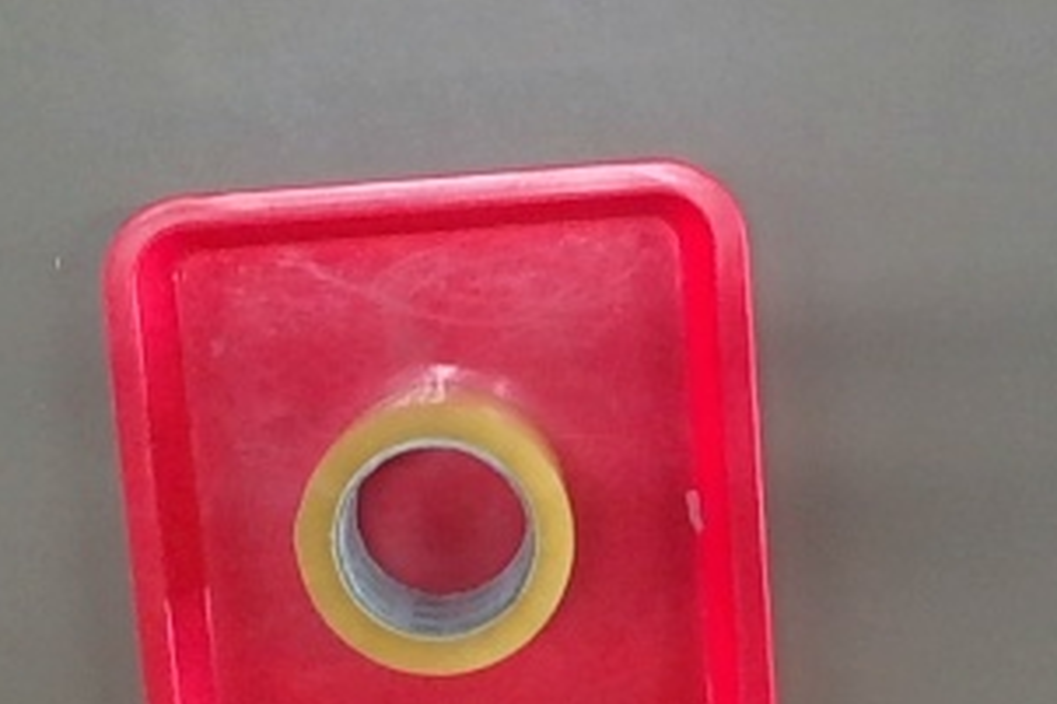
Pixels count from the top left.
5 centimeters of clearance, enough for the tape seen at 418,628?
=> no
